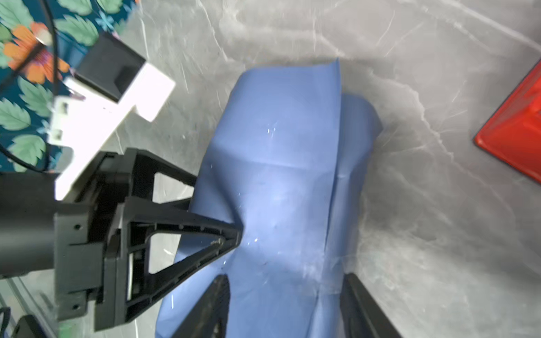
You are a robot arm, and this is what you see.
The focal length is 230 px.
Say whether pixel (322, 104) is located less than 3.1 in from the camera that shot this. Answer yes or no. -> no
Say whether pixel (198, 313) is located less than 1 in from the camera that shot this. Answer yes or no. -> no
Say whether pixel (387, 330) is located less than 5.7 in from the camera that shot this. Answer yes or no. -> yes
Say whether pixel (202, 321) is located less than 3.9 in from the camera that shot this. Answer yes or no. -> yes
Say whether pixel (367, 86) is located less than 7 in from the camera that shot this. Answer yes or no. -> no
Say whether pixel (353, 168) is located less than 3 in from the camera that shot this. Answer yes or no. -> no
